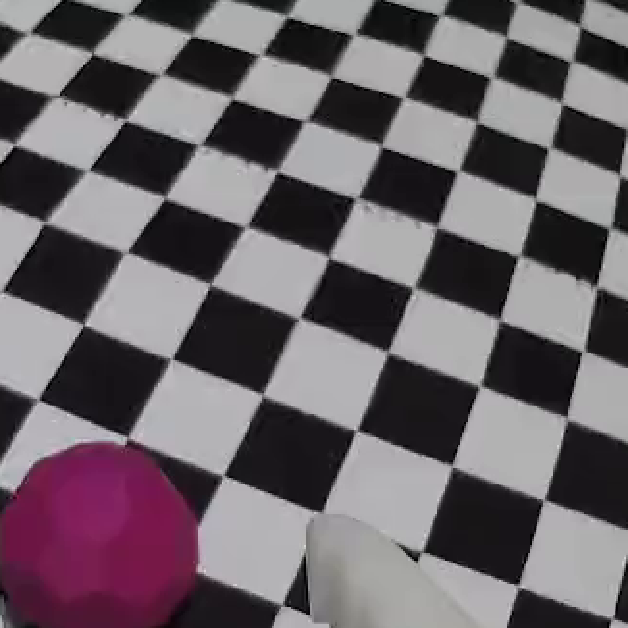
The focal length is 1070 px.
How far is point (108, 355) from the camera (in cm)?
21.3
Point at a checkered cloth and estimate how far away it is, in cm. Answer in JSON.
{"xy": [104, 203], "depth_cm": 23.6}
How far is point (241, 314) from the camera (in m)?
0.221
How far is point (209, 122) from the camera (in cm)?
25.3
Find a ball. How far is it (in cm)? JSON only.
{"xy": [97, 544], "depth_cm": 15.8}
